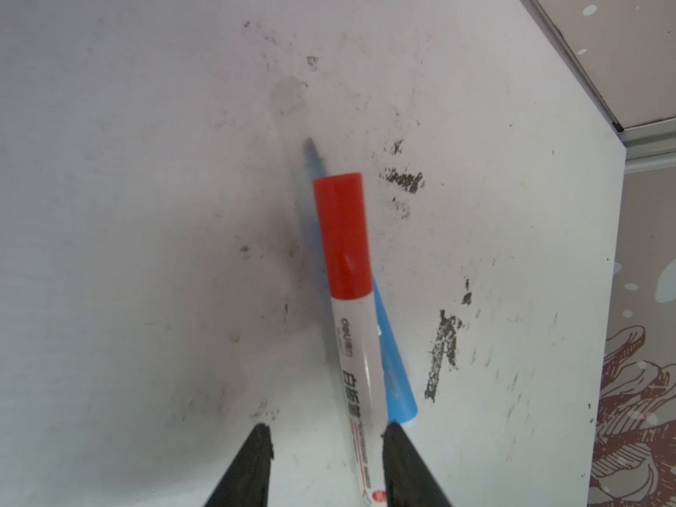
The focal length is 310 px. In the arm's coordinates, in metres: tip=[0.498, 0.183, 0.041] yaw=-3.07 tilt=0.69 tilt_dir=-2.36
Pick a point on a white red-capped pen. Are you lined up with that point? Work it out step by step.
White red-capped pen: pixel (354, 353)
Where the gripper would land, going straight down: (286, 400)
Offset right in the image ≈ 0.019 m
Offset up in the image ≈ 0.019 m
Image right, in the arm's axes = (cos(yaw), sin(yaw)) = (cos(-3.07), sin(-3.07)) = (-0.997, -0.072)
Image up, in the arm's axes = (-sin(yaw), cos(yaw)) = (0.072, -0.997)
Move = offset right * image right + offset up * image up = 0.019 * (-0.997, -0.072) + 0.019 * (0.072, -0.997) = (-0.018, -0.020) m
Target = tip + move = (0.498, 0.183) + (-0.018, -0.020) = (0.480, 0.163) m
Length of the move = sqrt((-0.018)^2 + (-0.020)^2) = 0.027 m
Lined up (within 0.02 m)? 0.027 >= 0.02, so no
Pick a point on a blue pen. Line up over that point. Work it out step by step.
Blue pen: pixel (394, 368)
Where the gripper would land, going straight down: (286, 400)
Offset right in the image ≈ 0.048 m
Offset up in the image ≈ 0.006 m
Image right, in the arm's axes = (cos(yaw), sin(yaw)) = (cos(-3.07), sin(-3.07)) = (-0.997, -0.072)
Image up, in the arm's axes = (-sin(yaw), cos(yaw)) = (0.072, -0.997)
Move = offset right * image right + offset up * image up = 0.048 * (-0.997, -0.072) + 0.006 * (0.072, -0.997) = (-0.047, -0.009) m
Target = tip + move = (0.498, 0.183) + (-0.047, -0.009) = (0.451, 0.174) m
Length of the move = sqrt((-0.047)^2 + (-0.009)^2) = 0.048 m
Lined up before moving (within 0.02 m)? 0.048 >= 0.02, so no
